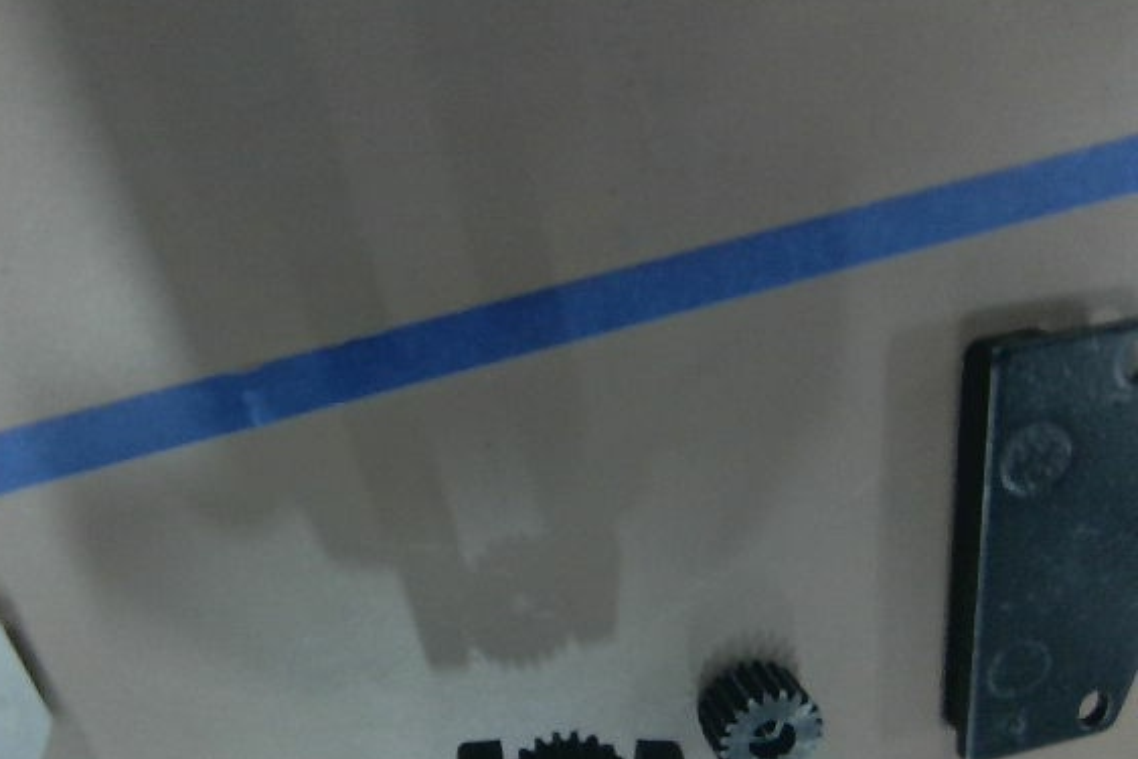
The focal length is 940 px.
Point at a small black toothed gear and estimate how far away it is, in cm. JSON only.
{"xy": [762, 723], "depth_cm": 18.5}
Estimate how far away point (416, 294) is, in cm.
15.0
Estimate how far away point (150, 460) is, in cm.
15.2
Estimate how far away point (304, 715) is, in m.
0.174
